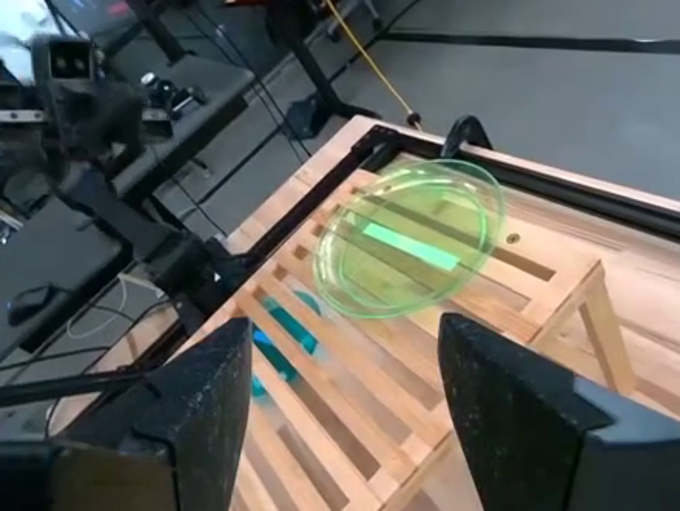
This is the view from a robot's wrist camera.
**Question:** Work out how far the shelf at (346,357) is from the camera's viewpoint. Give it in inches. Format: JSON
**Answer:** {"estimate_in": 14.2}

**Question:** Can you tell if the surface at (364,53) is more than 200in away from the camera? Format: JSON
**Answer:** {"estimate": false}

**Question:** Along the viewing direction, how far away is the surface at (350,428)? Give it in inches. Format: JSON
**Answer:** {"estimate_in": 12.7}

